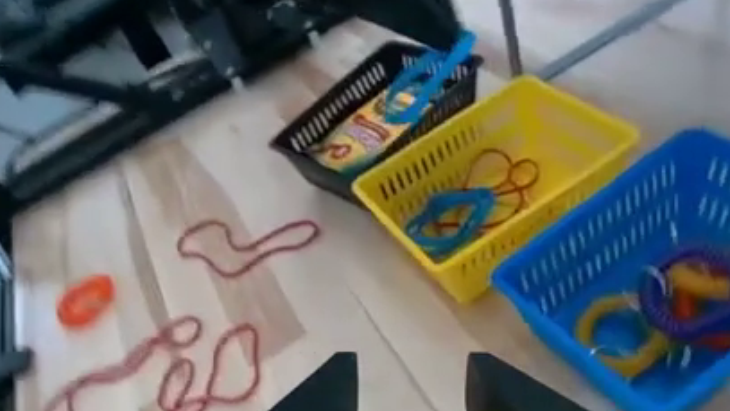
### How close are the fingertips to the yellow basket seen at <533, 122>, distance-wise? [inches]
The fingertips are 14.4 in from the yellow basket seen at <533, 122>.

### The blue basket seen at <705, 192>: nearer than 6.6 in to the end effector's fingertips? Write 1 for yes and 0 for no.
0

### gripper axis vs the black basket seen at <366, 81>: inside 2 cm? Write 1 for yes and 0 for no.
0

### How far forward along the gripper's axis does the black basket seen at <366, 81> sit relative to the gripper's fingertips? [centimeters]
The black basket seen at <366, 81> is 44.8 cm ahead.

